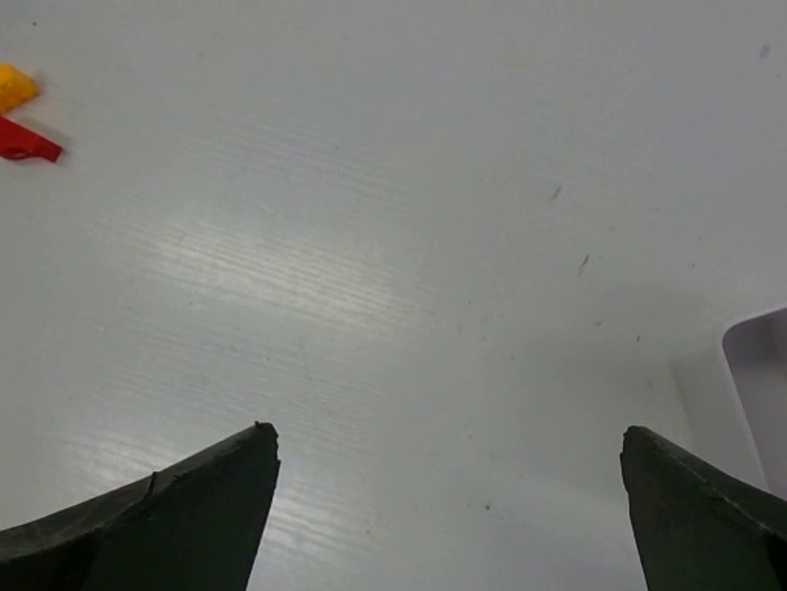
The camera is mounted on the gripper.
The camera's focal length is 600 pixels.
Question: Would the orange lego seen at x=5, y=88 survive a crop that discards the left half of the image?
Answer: No

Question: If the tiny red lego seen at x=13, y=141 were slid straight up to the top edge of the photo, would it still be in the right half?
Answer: No

